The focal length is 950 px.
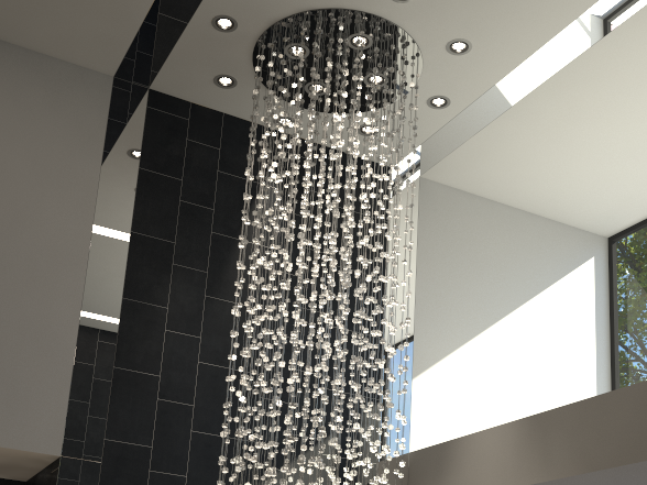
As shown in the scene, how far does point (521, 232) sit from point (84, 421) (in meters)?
4.75

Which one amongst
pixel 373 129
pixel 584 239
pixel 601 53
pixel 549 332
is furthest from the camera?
pixel 584 239

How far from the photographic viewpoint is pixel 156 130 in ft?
26.0

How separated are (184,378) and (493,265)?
133 inches

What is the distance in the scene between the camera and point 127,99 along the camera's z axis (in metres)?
7.91

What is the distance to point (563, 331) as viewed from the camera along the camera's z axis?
9280 mm

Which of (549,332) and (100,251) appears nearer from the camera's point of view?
(100,251)

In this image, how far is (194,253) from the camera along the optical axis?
25.2ft

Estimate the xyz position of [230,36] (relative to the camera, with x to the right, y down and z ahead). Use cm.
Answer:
(-70, -150, 739)

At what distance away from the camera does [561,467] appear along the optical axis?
6.24 metres

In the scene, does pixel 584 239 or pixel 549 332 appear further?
pixel 584 239

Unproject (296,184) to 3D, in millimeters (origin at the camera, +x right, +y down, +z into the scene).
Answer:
(-220, -452, 7808)

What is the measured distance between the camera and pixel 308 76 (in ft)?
25.5

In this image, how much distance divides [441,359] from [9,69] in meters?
4.30

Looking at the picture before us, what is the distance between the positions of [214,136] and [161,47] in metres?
0.92

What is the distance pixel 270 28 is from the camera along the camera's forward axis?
7.26m

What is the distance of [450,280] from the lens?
348 inches

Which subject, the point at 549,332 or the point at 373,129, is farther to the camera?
the point at 549,332

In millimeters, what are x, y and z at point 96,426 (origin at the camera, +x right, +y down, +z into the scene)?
(-1664, 1336, 6785)

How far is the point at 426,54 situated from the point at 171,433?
344 cm

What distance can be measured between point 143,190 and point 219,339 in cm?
133

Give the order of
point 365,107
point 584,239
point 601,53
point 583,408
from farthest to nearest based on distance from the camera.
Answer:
point 584,239 > point 365,107 > point 601,53 > point 583,408

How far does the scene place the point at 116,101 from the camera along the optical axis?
785cm
